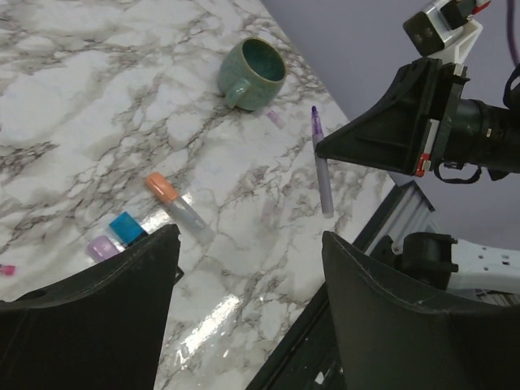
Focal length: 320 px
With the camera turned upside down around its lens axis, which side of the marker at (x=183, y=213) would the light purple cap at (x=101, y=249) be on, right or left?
right
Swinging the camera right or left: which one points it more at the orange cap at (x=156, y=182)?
left
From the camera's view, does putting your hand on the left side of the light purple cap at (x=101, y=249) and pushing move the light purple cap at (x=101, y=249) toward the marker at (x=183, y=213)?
yes
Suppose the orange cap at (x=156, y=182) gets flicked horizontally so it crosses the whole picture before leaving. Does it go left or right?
right
